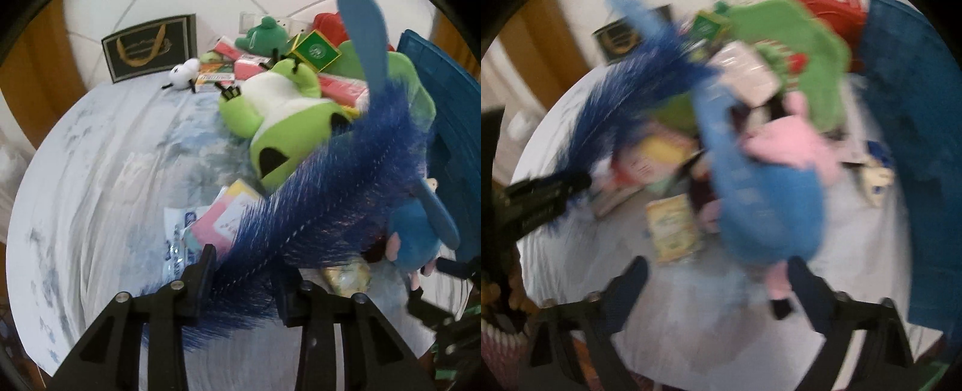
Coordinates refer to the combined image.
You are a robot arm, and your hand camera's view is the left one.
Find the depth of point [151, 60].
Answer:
352 millimetres
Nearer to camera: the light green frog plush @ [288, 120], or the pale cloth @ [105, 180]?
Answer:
The light green frog plush
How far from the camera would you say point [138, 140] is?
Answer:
256 millimetres
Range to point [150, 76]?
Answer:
389 millimetres
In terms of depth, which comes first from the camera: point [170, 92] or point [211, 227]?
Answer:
Point [211, 227]
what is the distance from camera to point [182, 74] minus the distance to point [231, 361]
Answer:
163 millimetres
